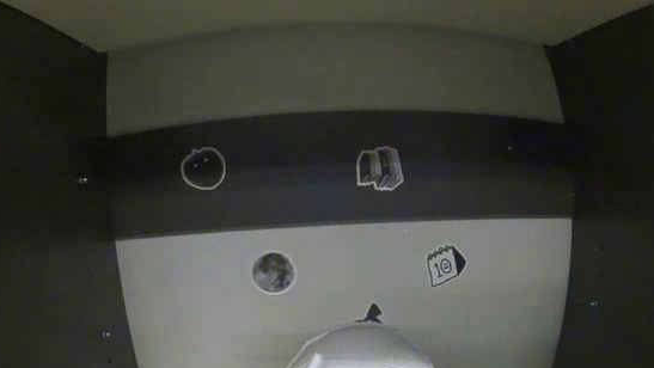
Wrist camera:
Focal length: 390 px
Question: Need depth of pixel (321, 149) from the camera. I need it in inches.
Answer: around 14.6 in

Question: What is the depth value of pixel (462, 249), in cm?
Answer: around 38.0 cm

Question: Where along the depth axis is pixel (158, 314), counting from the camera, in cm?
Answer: around 34.5 cm

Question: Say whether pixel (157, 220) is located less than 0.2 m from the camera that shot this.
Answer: no

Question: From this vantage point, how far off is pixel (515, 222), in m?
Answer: around 0.386 m

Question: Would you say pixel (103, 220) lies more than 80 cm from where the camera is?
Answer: no

